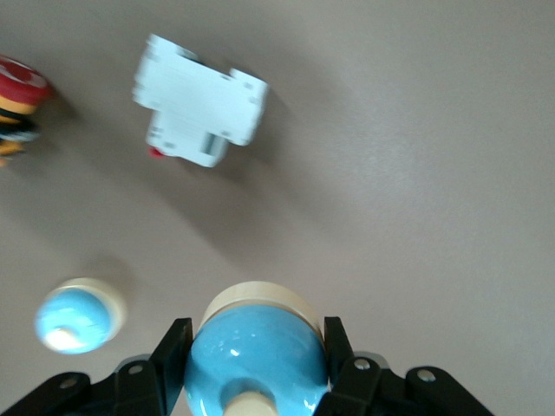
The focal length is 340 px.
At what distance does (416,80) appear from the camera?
236mm

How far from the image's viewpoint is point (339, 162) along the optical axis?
257 millimetres

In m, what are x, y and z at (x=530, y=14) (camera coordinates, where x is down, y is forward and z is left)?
(-0.129, 0.221, -0.166)

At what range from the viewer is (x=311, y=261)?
0.28 metres

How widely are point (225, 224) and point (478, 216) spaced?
20.3cm

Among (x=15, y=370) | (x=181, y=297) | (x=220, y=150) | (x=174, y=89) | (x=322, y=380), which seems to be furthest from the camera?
(x=15, y=370)

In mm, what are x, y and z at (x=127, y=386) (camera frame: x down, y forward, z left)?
(55, 103, 47)

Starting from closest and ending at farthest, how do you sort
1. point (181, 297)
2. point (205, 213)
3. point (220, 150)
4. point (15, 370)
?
point (220, 150), point (205, 213), point (181, 297), point (15, 370)

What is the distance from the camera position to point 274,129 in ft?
0.82

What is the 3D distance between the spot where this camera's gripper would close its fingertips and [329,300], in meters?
0.14

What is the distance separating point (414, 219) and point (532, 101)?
116mm

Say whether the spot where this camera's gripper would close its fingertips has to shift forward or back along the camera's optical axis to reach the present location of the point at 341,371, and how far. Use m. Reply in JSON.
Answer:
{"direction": "back", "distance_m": 0.054}

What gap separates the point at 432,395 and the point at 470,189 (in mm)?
207

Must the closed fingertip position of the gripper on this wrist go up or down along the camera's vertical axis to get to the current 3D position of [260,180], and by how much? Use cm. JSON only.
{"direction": "up", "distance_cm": 8.2}

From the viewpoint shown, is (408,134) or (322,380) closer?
(322,380)

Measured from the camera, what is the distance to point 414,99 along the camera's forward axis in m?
0.24

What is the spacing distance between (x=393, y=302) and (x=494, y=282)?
8.6 cm

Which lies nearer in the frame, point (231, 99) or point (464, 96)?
point (231, 99)

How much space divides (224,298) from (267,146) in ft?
0.46

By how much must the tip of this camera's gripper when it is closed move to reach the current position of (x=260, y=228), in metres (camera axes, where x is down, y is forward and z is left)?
(-0.044, 0.113, 0.005)

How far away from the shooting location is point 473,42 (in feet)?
0.75

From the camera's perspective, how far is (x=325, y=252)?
0.28 m

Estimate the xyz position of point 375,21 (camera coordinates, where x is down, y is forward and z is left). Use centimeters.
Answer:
(-12.8, 22.6, -6.5)

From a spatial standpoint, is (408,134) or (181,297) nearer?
(408,134)

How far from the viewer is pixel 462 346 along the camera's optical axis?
0.30 meters

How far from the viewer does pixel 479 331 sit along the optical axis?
0.30 meters

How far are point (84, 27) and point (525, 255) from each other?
0.38 metres
